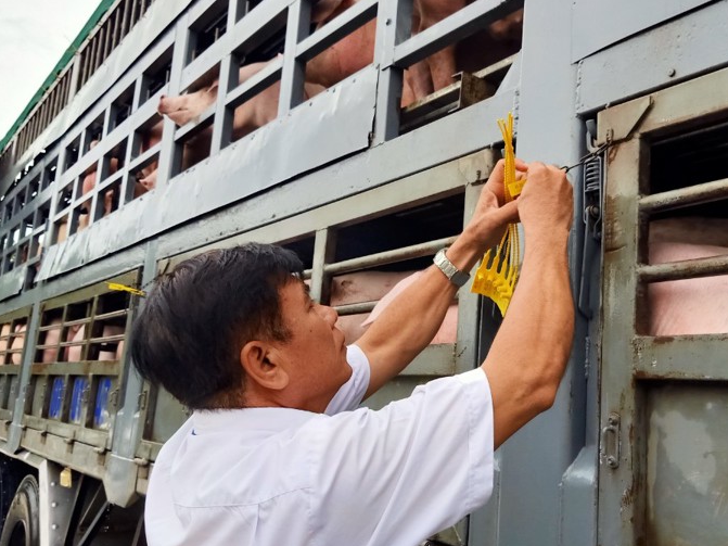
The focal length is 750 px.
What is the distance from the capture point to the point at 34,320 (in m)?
6.33

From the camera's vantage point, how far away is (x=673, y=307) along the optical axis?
4.89 feet

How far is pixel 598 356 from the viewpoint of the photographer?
154 cm

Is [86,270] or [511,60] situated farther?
[86,270]

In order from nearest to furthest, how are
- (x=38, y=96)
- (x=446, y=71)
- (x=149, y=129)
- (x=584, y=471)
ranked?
1. (x=584, y=471)
2. (x=446, y=71)
3. (x=149, y=129)
4. (x=38, y=96)

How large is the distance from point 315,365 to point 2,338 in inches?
271

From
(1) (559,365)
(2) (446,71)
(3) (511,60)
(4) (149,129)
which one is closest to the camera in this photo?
(1) (559,365)

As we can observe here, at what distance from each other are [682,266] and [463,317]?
64 cm

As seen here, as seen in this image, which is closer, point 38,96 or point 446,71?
point 446,71

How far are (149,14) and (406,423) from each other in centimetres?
452

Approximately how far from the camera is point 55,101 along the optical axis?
769 centimetres

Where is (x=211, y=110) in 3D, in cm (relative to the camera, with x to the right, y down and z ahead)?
(-74, -79, 370)

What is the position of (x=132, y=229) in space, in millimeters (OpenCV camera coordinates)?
(-1309, -248, 4367)

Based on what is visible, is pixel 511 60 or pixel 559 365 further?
pixel 511 60

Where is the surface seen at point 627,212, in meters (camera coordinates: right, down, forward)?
(0.54, -0.13, 1.52)

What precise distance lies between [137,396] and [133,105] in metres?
2.12

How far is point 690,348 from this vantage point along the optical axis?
4.43 ft

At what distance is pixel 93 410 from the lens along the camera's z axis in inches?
176

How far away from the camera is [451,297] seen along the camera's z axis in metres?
1.86

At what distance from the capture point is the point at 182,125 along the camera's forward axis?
393 cm

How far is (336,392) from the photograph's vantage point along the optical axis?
1.66 meters

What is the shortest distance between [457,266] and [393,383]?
0.56 m

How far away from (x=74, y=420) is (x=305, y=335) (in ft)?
12.8
